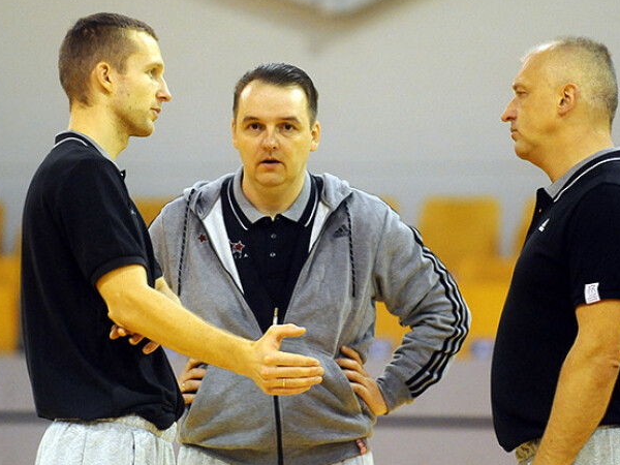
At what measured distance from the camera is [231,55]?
16795mm

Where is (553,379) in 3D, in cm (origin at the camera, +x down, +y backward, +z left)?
(43, -539, -72)

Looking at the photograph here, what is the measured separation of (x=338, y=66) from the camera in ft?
54.4

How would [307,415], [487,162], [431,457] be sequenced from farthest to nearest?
[487,162]
[431,457]
[307,415]

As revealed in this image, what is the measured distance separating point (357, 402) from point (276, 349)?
5.67ft

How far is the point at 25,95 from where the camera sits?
1692 centimetres

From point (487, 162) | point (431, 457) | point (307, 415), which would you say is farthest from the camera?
point (487, 162)

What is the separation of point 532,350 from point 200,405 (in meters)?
1.34

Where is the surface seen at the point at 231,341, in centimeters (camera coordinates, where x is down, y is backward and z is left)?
(28, -474, 20)

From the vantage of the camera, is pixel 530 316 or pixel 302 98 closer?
pixel 530 316

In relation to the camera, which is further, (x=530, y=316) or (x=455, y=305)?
(x=455, y=305)

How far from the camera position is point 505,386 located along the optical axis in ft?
18.3

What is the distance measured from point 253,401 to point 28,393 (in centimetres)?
631

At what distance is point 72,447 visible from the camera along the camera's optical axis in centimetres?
493

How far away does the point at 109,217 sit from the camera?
4879 millimetres

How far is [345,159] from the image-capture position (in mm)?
16077

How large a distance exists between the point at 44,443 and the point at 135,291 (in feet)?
1.88

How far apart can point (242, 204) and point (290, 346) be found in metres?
0.66

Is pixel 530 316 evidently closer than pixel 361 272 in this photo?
Yes

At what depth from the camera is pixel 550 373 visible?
5395 mm

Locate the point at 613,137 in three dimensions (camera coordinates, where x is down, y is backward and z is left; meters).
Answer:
(-0.80, -15.49, -2.57)

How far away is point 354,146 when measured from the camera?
53.0ft

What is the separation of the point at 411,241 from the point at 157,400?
71.9 inches
